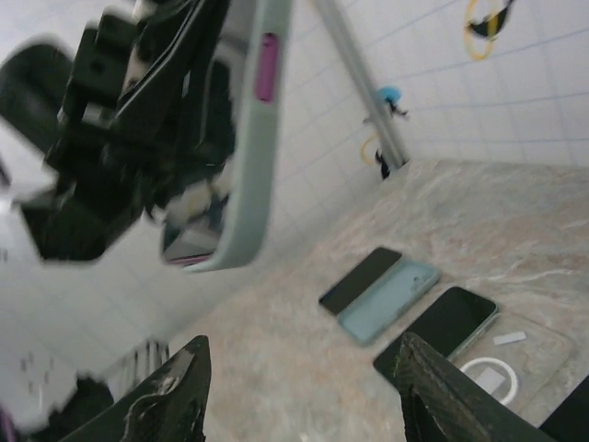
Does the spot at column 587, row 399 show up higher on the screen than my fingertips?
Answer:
No.
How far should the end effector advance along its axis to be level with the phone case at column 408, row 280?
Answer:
356 mm.
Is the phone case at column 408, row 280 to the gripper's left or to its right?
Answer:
Right.
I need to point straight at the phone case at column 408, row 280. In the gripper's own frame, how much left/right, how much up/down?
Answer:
150 mm right, 227 mm down.
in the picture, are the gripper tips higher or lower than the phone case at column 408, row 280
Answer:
Lower.
